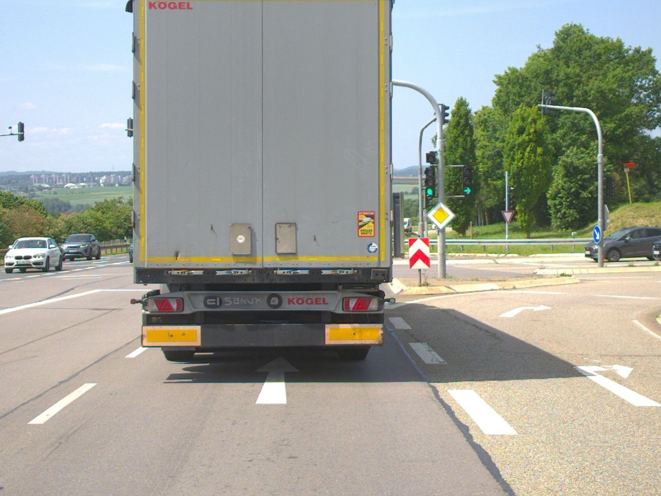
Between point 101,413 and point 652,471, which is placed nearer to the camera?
point 652,471

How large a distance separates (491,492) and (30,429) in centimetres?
424

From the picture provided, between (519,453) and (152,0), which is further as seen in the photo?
(152,0)

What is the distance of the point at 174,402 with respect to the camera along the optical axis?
13453 mm

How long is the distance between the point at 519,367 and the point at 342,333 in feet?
11.3

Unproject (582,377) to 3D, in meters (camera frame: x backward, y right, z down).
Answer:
(-15.70, 2.65, 1.36)

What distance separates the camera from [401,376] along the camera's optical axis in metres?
15.6

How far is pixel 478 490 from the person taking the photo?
28.8 feet

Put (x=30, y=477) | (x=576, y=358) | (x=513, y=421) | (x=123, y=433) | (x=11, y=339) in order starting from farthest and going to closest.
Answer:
(x=11, y=339) → (x=576, y=358) → (x=513, y=421) → (x=123, y=433) → (x=30, y=477)

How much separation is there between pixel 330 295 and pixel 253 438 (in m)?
5.88

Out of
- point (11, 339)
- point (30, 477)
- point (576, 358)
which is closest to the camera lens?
point (30, 477)

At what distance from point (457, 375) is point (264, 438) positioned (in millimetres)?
5030

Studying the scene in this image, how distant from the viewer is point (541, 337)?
2128 cm

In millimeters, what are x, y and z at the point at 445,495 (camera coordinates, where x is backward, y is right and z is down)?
(-8672, 671, 1433)

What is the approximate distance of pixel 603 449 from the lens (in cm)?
1061

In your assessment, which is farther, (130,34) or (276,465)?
(130,34)

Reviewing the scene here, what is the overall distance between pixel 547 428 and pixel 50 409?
13.9 feet

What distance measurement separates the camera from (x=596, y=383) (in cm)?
1507

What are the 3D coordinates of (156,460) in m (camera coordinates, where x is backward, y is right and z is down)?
(-9.99, -1.17, 1.42)

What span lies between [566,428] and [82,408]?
4.13 meters

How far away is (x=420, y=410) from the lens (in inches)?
535

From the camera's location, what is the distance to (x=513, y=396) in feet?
45.3

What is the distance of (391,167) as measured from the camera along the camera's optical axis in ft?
45.4
